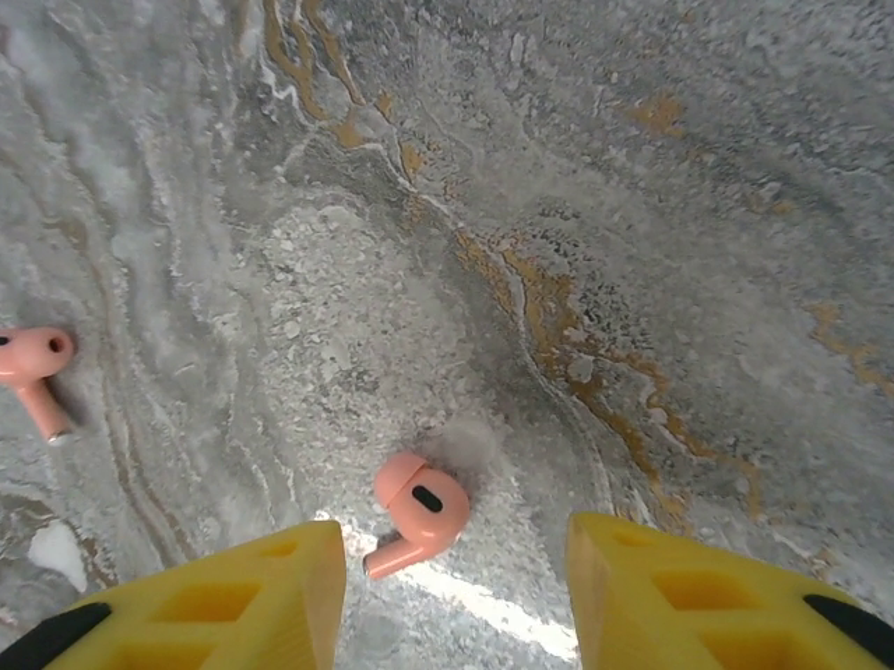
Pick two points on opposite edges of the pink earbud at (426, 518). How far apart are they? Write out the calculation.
Physical size ≈ 1.6 cm
Opposite edges: (388, 514), (466, 524)
Size in pixels = √((466 - 388)² + (524 - 514)²) = 79 px
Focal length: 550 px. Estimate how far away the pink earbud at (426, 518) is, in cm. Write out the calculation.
Distance = focal length × physical size / size in pixels = 550 × 1.6 / 79 = 11.1 cm
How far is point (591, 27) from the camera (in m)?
0.101
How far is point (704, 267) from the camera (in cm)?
10.1
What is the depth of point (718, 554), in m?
0.074
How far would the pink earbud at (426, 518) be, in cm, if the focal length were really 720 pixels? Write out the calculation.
Distance = focal length × physical size / size in pixels = 720 × 1.6 / 79 = 14.6 cm
